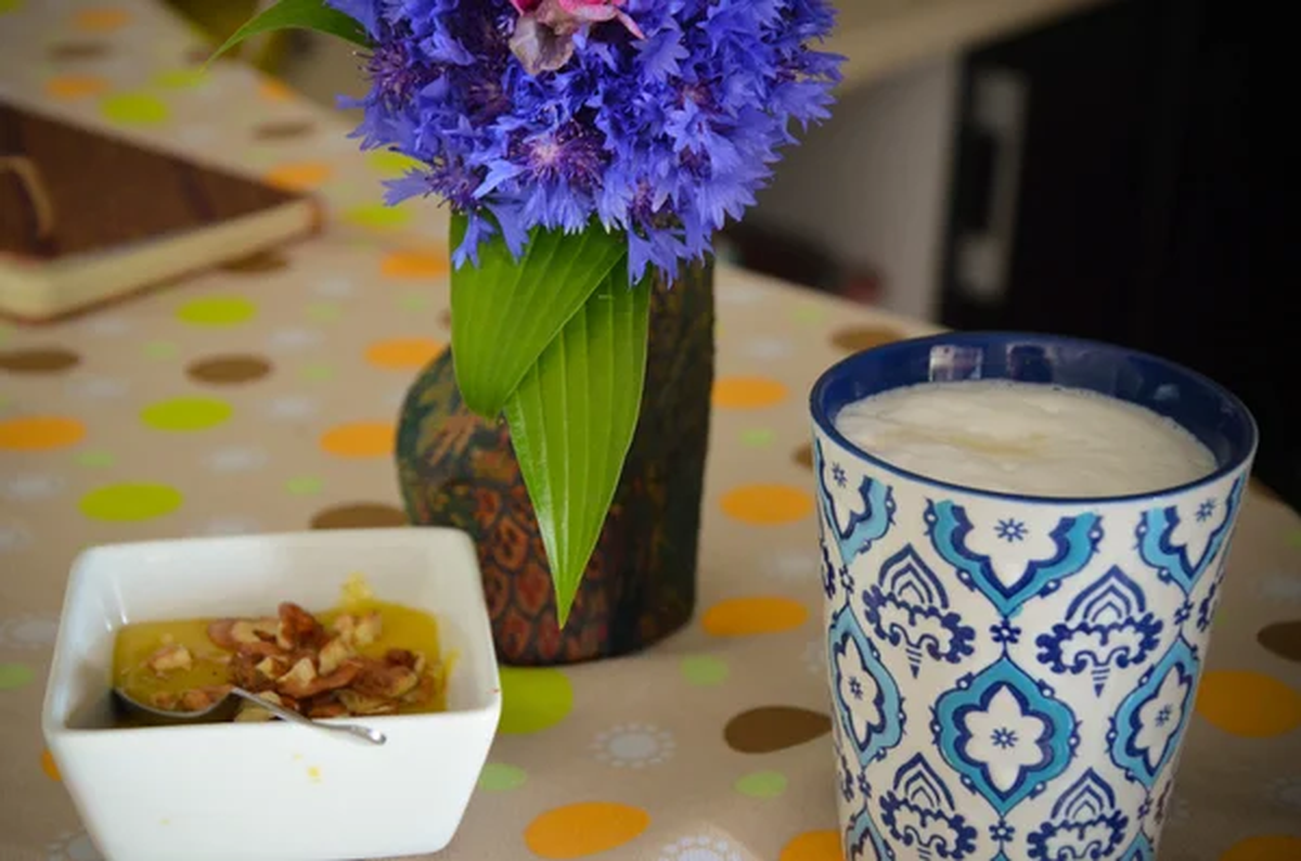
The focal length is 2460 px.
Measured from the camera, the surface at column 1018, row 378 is 57 centimeters away.
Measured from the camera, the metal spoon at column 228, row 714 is 57 centimeters away.
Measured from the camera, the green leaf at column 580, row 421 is 57 centimeters away.
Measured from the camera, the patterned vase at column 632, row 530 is 64 centimeters away.
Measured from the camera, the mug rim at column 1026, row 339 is 57 centimeters away.
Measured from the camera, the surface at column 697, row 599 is 68 centimeters away.
